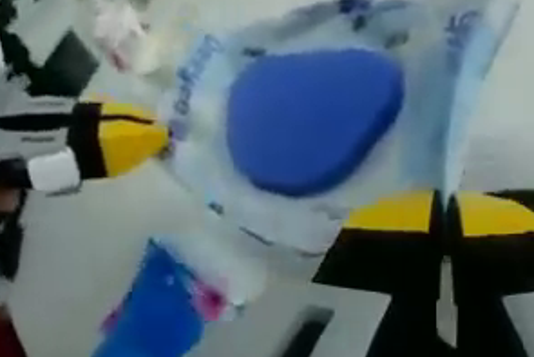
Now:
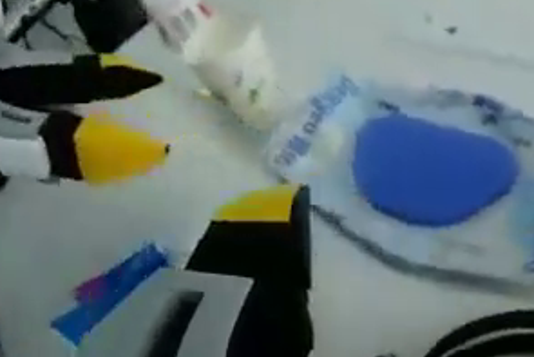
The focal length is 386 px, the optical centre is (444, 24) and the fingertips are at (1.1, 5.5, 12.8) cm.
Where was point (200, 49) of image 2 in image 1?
[151, 58]
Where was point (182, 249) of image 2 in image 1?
[179, 243]
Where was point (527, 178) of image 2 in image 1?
[414, 84]
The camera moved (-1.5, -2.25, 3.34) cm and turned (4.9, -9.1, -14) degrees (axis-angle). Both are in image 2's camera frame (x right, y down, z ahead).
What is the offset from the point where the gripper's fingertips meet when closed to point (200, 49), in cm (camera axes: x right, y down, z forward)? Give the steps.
Match in image 1: (151, 58)
Lens distortion: too large to triangulate
Depth by eye ~ 26.5 cm
Right of the camera ~ -19.6 cm
Down from the camera ~ 2.1 cm
From the fingertips = (right, down, depth) - fingertips = (-19.6, 2.1, 26.5) - (1.1, 5.5, 12.8) = (-20.7, -3.4, 13.7) cm
Between the fingers? no
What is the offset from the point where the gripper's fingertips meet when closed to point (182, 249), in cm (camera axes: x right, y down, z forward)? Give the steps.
Match in image 1: (179, 243)
Lens distortion: too large to triangulate
Depth by eye ~ 18.8 cm
Right of the camera ~ -18.3 cm
Down from the camera ~ 15.8 cm
From the fingertips = (right, down, depth) - fingertips = (-18.3, 15.8, 18.8) - (1.1, 5.5, 12.8) = (-19.4, 10.3, 6.0) cm
Between the fingers? no
